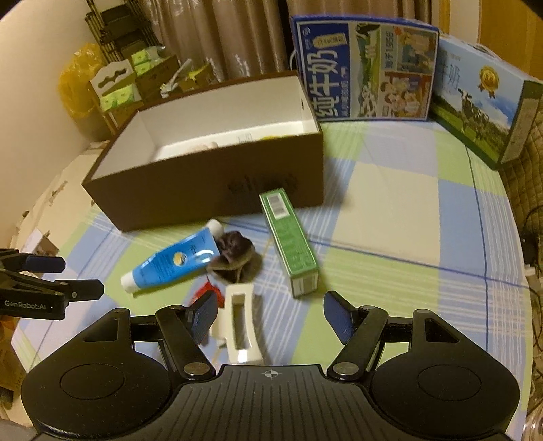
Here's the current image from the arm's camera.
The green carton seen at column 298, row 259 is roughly 31 mm across.
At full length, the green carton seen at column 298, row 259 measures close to 125 mm.
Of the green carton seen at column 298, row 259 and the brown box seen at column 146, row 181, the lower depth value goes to the green carton.
